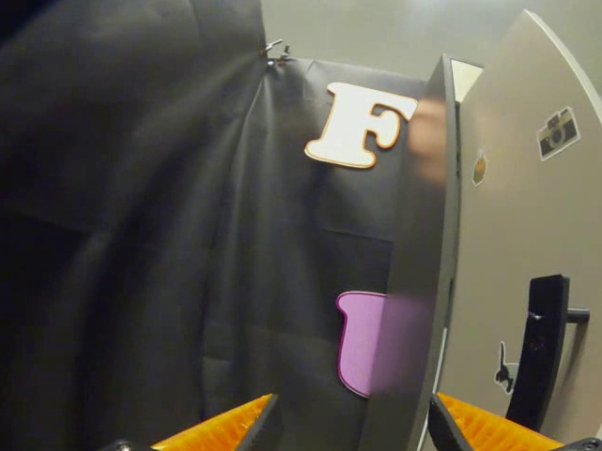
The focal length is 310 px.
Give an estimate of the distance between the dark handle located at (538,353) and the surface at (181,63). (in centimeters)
The distance is about 60.9 centimeters.
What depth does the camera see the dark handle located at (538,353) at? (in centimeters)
10.1 centimeters.
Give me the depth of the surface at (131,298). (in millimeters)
408 millimeters from the camera.
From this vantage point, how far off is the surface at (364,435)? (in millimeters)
It's 499 millimeters away.
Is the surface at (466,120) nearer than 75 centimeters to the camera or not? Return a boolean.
True
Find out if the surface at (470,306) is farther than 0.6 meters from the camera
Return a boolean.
False
